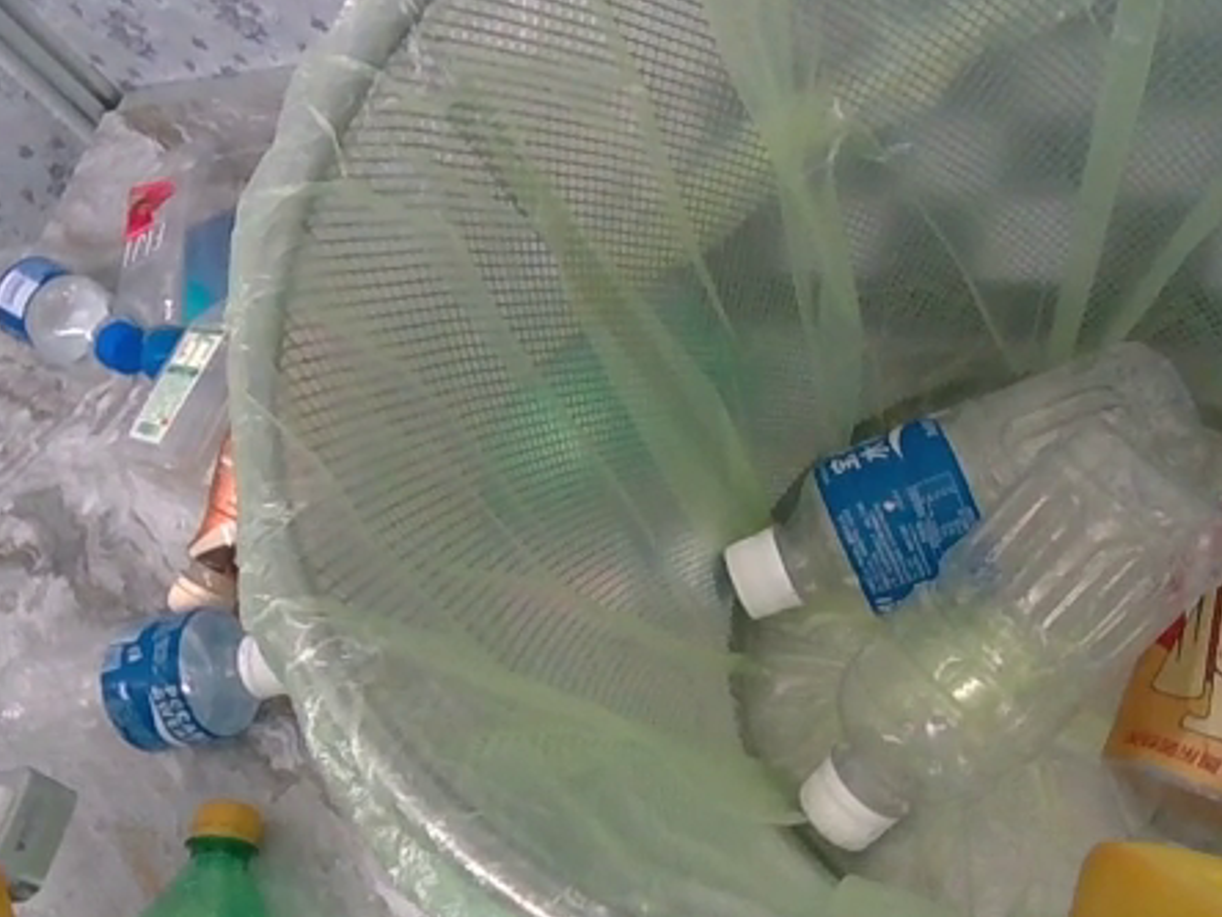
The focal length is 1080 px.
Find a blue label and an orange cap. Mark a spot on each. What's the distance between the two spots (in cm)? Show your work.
Blue label: pixel (898, 497), depth ≈ 36.9 cm
Orange cap: pixel (218, 819), depth ≈ 47.3 cm
Gap across the image ≈ 30.0 cm
Depth gap = 47.3 - 36.9 = 10.4 cm
Straight-line distance = √(gap across the image² + depth gap²) = √(30.0² + 10.4²) = 31.8 cm
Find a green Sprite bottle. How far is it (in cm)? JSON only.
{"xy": [207, 915], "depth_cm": 43.5}
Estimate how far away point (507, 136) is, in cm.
25.3
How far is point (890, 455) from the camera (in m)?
0.38
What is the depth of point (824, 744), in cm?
40.5
